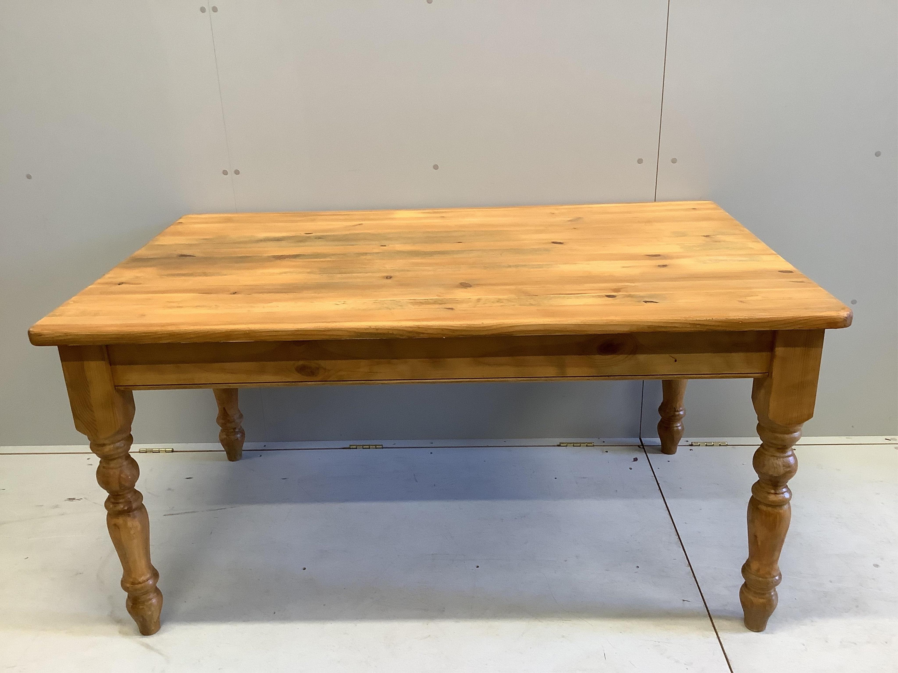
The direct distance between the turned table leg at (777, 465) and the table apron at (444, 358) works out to 70 cm.
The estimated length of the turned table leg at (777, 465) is 60 cm.
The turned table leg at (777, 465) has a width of 9 cm.
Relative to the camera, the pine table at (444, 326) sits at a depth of 201 cm.
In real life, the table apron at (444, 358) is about 128 cm long.
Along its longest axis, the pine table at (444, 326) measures 162 cm.
